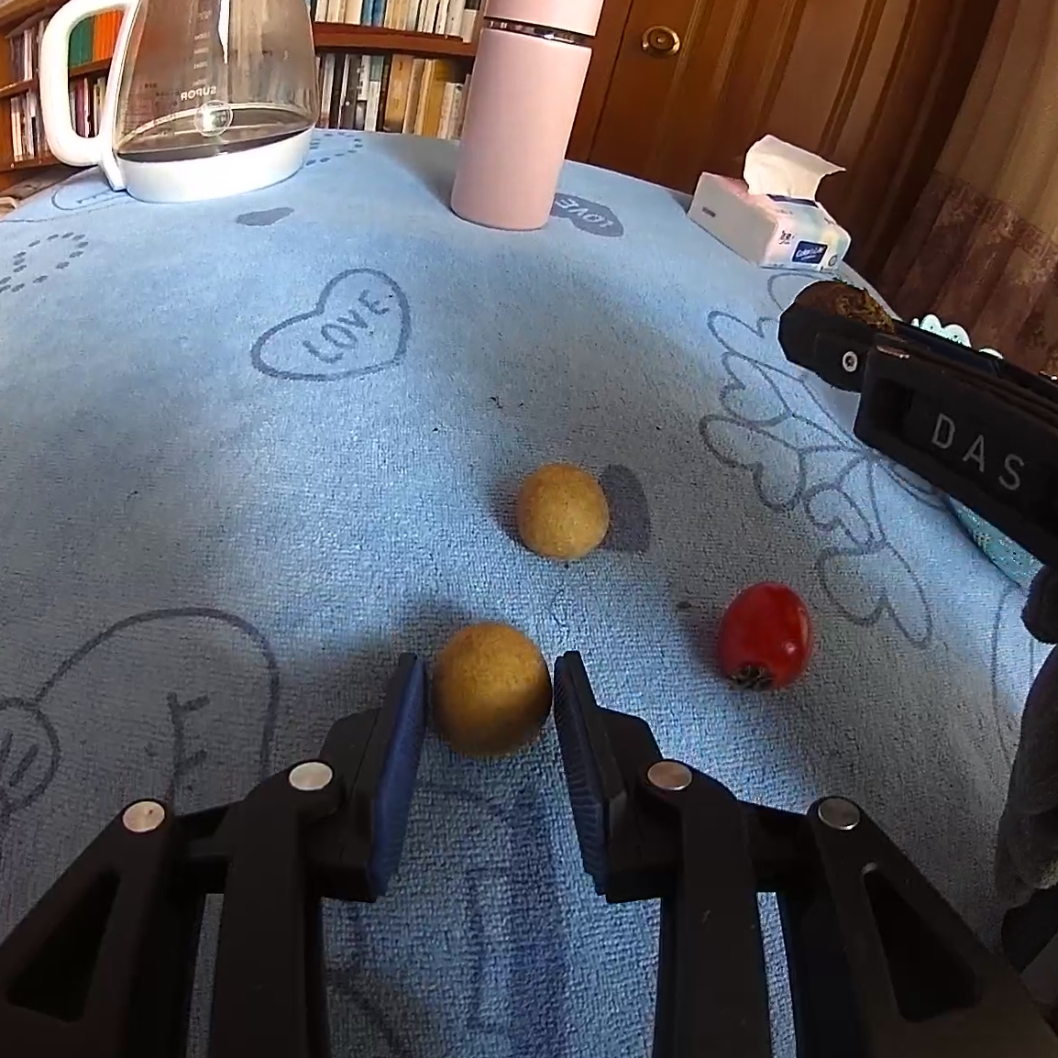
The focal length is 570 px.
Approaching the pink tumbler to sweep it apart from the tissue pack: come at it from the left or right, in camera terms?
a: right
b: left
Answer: a
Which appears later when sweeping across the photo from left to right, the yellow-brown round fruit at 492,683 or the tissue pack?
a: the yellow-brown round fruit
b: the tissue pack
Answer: b
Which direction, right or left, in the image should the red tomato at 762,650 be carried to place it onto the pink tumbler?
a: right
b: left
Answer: b
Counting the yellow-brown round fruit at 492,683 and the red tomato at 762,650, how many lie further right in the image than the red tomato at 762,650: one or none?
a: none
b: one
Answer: a
